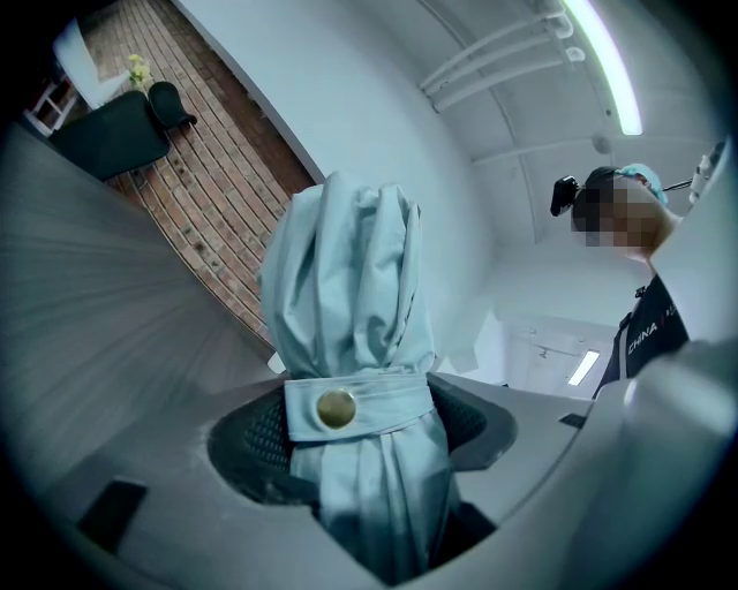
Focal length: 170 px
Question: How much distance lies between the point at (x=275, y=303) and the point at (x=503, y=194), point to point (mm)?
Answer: Approximately 2279 millimeters

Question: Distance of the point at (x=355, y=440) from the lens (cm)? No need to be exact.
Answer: Approximately 7 centimeters

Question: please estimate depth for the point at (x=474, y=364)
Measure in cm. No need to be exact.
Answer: Approximately 133 centimeters

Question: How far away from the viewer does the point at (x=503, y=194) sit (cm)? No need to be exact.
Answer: Approximately 145 centimeters

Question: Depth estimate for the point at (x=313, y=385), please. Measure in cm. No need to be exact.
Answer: Approximately 8 centimeters

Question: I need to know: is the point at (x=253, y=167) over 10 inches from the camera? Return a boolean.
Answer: True

